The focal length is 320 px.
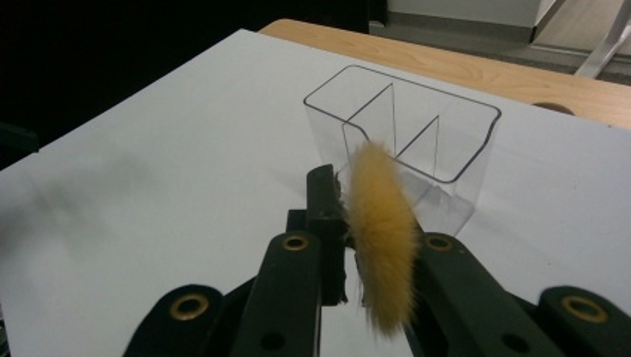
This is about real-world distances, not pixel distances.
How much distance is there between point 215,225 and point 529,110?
0.341 meters

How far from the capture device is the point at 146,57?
0.879 meters

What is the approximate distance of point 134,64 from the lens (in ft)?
2.825

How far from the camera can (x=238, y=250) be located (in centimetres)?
29.6

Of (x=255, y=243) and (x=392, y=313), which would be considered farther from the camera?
(x=255, y=243)

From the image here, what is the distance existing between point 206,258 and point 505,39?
5.819 feet

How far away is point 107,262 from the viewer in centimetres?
32.1

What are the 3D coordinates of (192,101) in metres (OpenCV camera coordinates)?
(-0.186, -0.116, 0.493)

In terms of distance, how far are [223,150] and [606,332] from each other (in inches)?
15.13

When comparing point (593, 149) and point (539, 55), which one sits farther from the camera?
point (539, 55)

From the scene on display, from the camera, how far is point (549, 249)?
0.778 feet

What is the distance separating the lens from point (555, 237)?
0.242 meters

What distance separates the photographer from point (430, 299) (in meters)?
0.064

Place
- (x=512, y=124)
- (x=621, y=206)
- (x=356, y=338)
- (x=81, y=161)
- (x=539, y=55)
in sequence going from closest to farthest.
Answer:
1. (x=356, y=338)
2. (x=621, y=206)
3. (x=512, y=124)
4. (x=81, y=161)
5. (x=539, y=55)

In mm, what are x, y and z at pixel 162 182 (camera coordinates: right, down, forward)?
(-181, 5, 384)

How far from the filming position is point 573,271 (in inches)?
8.81

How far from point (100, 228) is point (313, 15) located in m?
1.320

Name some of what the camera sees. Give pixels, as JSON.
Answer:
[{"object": "tan furry brush", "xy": [383, 229]}]
